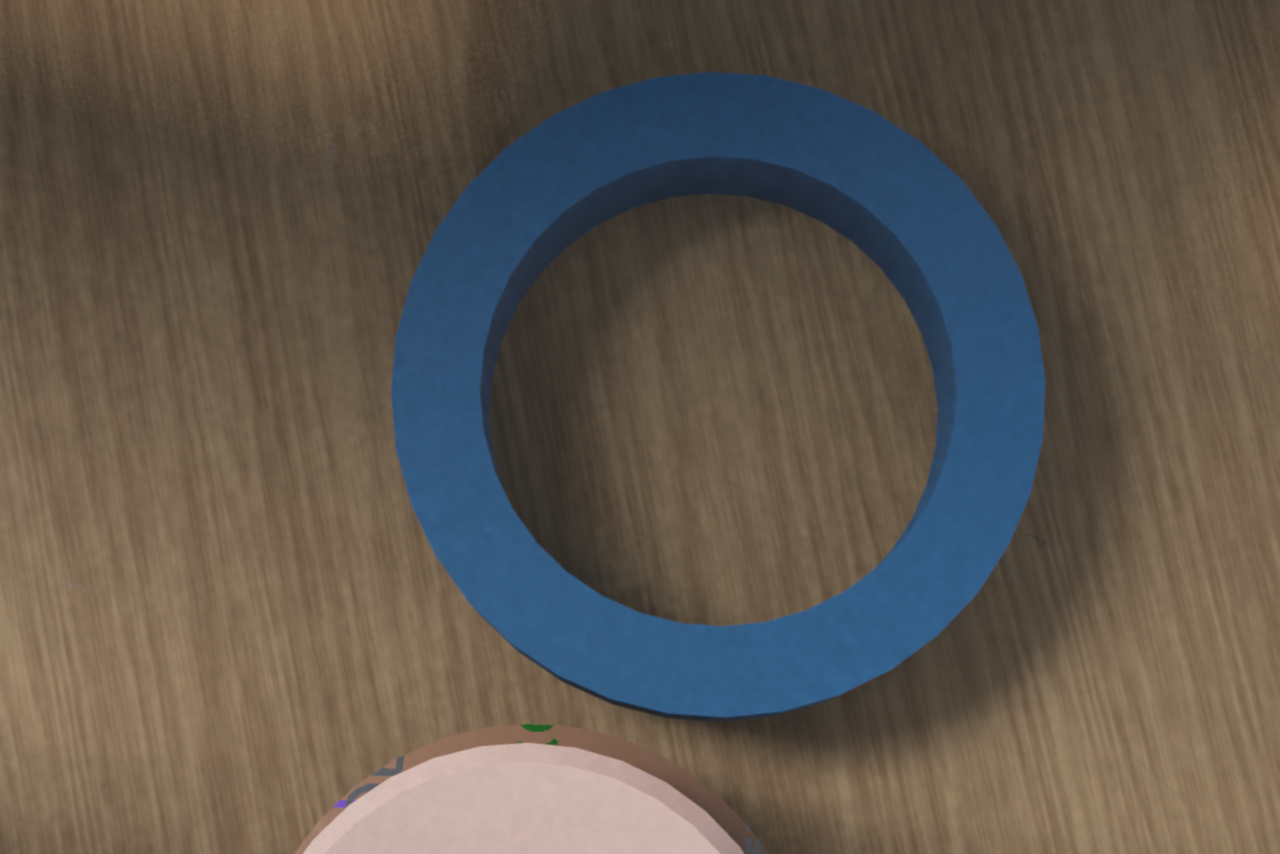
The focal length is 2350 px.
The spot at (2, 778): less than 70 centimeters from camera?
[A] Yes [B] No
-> A
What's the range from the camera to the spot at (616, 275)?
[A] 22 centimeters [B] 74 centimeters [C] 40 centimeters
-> C
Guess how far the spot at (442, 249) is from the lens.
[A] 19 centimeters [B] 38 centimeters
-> B
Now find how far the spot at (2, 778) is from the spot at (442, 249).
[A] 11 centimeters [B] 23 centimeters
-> A
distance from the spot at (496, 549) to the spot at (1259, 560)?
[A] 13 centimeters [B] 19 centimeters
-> A
